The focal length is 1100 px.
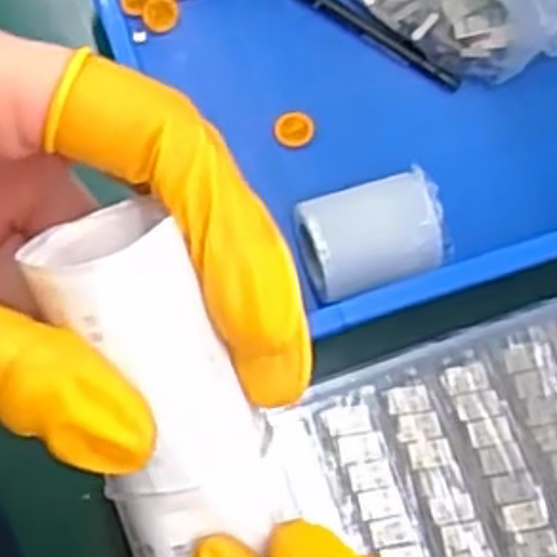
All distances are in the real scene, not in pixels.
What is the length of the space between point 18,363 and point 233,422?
0.04m

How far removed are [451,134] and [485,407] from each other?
166mm

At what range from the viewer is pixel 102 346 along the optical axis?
0.589ft

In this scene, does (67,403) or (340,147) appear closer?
(67,403)

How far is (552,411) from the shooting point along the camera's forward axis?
49.9 centimetres

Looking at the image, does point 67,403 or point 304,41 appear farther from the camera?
point 304,41

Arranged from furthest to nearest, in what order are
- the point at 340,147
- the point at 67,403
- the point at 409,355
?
the point at 340,147
the point at 409,355
the point at 67,403

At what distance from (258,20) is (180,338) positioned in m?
0.45

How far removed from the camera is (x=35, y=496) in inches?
21.44

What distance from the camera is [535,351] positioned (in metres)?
0.51

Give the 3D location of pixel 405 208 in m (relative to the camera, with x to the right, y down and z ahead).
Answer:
(0.060, -0.034, 0.539)

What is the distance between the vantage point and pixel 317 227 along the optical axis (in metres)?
0.54

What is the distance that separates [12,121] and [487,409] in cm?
35.5

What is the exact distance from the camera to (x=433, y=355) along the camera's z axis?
505 mm

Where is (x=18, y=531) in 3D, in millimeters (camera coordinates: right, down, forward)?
(-130, 126, 539)

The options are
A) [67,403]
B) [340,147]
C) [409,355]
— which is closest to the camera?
[67,403]

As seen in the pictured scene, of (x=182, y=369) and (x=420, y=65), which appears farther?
(x=420, y=65)

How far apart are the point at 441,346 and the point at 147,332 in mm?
341

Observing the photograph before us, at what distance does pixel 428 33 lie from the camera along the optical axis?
591 millimetres

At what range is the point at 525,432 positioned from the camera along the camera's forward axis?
49.7 cm

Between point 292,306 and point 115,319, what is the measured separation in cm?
3.1

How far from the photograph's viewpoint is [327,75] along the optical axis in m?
0.60

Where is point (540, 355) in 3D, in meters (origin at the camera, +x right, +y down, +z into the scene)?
(0.115, 0.034, 0.505)
